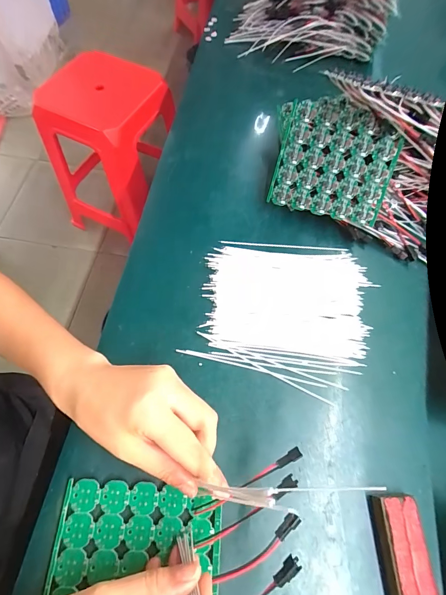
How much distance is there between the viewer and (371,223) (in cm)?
35.4

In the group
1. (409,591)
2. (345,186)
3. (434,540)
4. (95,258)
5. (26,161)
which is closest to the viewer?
(409,591)

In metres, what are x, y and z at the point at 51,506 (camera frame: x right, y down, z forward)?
(-0.133, 0.163, 0.250)

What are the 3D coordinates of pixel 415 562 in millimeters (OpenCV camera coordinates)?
(141, 194, 236)

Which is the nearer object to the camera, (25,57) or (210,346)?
(210,346)

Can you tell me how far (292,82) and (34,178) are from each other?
1.206m

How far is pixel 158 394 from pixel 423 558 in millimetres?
230

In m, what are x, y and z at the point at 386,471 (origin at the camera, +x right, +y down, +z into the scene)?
(0.139, 0.147, 0.272)

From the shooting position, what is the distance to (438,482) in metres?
0.272

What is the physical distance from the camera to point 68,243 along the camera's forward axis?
45.92 inches

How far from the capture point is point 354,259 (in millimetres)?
353

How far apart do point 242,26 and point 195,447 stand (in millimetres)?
628

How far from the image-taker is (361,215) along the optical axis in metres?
0.347

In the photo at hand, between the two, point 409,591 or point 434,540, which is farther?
point 434,540

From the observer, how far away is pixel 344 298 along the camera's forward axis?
336mm

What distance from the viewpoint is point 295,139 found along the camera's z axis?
35.2 cm

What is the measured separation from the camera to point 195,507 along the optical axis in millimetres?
248

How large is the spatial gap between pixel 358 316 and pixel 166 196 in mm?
259

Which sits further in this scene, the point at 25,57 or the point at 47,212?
the point at 25,57

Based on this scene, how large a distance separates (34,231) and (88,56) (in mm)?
627

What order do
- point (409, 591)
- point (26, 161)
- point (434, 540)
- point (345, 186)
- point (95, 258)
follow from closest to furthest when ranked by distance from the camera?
point (409, 591) < point (434, 540) < point (345, 186) < point (95, 258) < point (26, 161)

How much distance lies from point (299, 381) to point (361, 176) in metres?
0.224

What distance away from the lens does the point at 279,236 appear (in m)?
0.369
